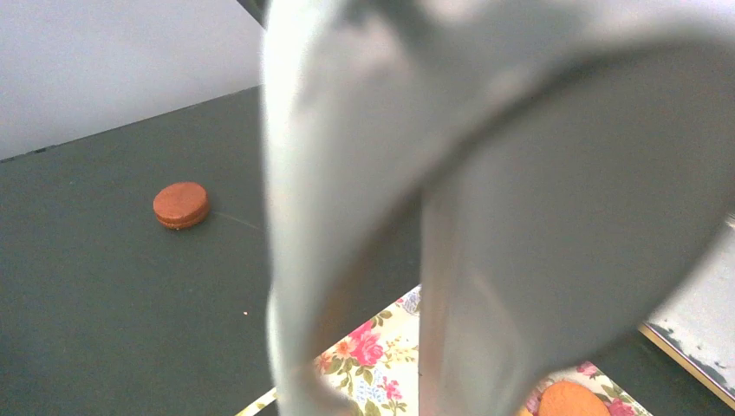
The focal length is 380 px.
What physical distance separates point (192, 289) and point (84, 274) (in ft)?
0.285

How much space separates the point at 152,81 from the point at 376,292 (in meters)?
0.404

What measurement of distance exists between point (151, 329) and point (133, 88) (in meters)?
0.343

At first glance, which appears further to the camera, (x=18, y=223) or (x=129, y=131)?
(x=129, y=131)

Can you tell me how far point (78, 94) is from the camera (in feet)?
1.420

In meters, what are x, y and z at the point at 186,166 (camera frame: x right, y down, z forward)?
(-0.176, -0.042, 0.372)

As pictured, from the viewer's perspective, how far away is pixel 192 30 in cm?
46.2

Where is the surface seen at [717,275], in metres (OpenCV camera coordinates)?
(0.278, 0.052, 0.292)

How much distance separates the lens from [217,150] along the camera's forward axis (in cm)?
39.3

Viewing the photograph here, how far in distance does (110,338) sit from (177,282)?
0.053 meters

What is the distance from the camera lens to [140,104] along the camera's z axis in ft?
1.569

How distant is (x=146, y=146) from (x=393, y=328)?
32.1 cm

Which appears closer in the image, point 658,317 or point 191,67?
point 658,317

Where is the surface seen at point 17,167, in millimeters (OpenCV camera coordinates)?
(-343, -41, 368)

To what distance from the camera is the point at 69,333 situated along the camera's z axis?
251 mm

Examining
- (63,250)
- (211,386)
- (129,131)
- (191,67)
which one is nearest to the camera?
(211,386)

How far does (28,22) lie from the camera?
37.4cm

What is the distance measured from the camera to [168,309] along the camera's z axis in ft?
0.868

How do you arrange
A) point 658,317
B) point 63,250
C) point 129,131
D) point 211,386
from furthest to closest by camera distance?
point 129,131 → point 63,250 → point 658,317 → point 211,386

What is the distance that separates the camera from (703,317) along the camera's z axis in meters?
0.266

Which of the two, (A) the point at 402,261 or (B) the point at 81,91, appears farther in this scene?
(B) the point at 81,91

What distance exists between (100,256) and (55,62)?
0.851 feet

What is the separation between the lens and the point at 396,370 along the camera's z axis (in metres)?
0.236
